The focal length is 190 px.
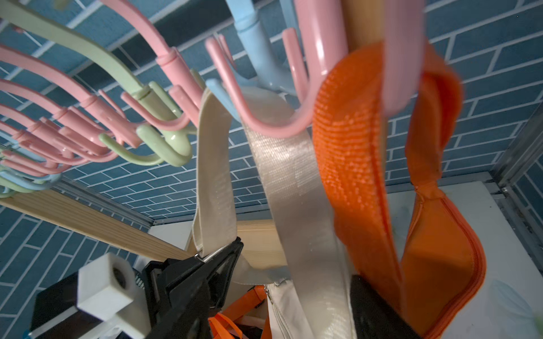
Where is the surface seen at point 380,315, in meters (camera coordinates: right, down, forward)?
(0.038, 0.046, 0.067)

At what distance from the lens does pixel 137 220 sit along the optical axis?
2.613ft

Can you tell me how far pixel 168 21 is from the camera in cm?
26.3

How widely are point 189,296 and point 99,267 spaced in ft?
0.372

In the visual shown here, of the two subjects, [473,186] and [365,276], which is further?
[473,186]

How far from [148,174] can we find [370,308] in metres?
0.656

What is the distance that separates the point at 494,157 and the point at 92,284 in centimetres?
69.8

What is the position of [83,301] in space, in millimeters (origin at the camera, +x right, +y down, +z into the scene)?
(-125, 77, 124)

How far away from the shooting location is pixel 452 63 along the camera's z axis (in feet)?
0.942

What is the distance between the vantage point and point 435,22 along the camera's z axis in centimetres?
25.1

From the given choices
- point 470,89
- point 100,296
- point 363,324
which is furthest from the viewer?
point 470,89

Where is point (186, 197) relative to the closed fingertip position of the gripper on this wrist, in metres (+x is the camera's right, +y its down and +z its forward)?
(-0.310, 0.023, 0.580)

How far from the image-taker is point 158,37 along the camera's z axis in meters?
0.096

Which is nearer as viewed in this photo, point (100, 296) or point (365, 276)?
point (365, 276)

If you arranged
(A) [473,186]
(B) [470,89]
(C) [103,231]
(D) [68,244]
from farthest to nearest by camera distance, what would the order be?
(D) [68,244] > (A) [473,186] > (C) [103,231] > (B) [470,89]

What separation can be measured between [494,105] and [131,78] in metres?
0.524

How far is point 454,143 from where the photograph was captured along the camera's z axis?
406 mm

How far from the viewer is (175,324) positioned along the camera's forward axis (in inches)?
2.43

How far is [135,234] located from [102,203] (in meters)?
0.386

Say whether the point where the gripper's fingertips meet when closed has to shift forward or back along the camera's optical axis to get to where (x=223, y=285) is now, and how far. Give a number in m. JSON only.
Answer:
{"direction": "forward", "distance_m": 0.096}

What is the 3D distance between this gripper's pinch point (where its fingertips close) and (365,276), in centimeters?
4.2

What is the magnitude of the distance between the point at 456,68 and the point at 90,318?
507 mm

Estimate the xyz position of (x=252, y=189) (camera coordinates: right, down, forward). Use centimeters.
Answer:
(-6.7, 4.1, 60.8)

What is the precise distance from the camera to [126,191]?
0.663m

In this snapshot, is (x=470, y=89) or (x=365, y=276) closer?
(x=365, y=276)

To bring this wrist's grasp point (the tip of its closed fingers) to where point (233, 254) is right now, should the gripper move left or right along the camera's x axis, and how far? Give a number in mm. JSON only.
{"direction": "left", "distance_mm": 42}

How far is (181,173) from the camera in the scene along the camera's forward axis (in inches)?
22.12
